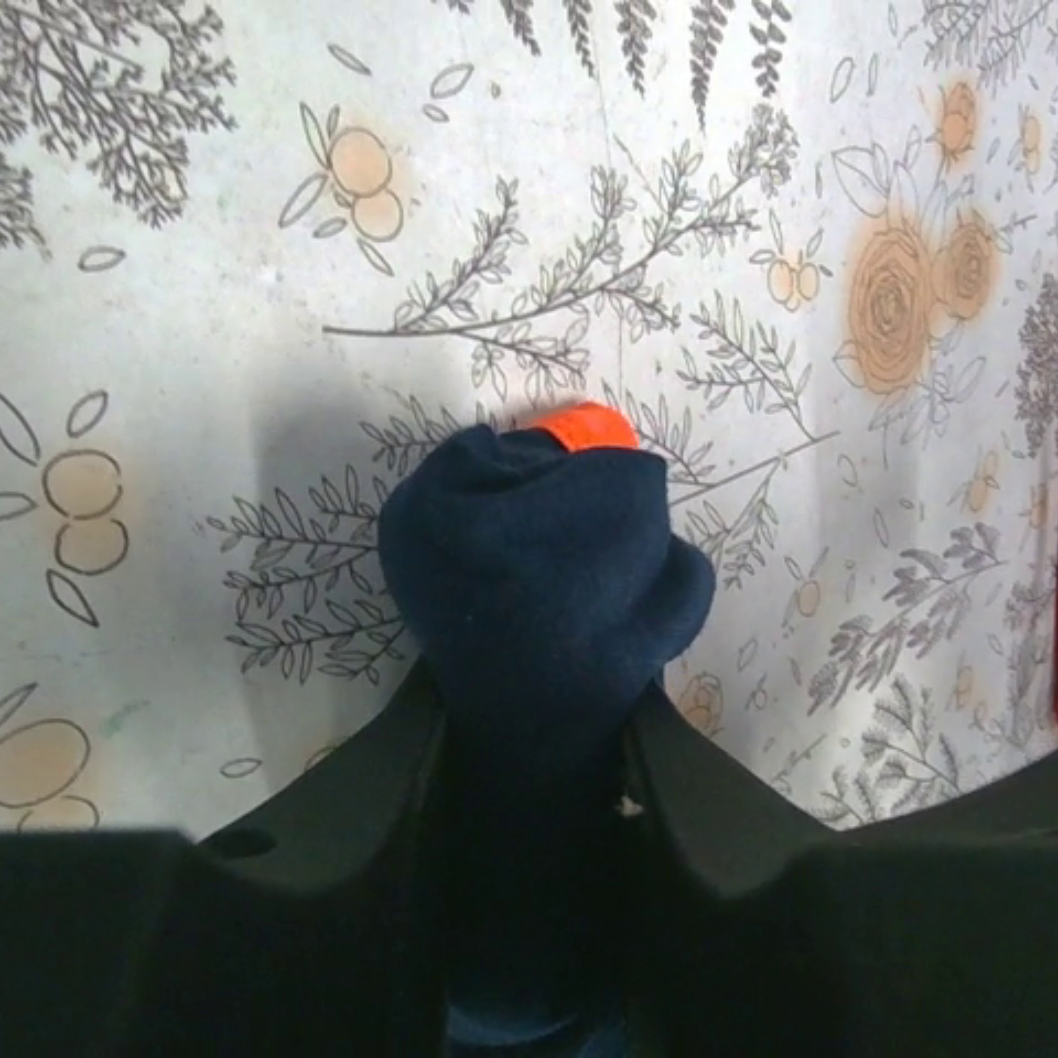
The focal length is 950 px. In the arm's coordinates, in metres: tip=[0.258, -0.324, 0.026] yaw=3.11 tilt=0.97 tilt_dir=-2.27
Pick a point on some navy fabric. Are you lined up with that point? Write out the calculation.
Navy fabric: pixel (547, 583)
Spot straight below the gripper: (460, 631)
Offset right in the image ≈ -0.023 m (as if seen from straight overhead; perspective puts the point's pixel right of the landing spot)
Offset up in the image ≈ 0.020 m
Image right, in the arm's axes = (cos(yaw), sin(yaw)) = (cos(3.11), sin(3.11)) = (-1.000, 0.032)
Image up, in the arm's axes = (-sin(yaw), cos(yaw)) = (-0.032, -1.000)
Move = offset right × image right + offset up × image up = -0.023 × (-1.000, 0.032) + 0.020 × (-0.032, -1.000) = (0.022, -0.021) m
New position = tip + move = (0.258, -0.324) + (0.022, -0.021) = (0.280, -0.345) m
Distance to move = √(0.022² + (-0.021)²) = 0.030 m
Lined up (within 0.02 m)? 0.030 ≥ 0.02, so no
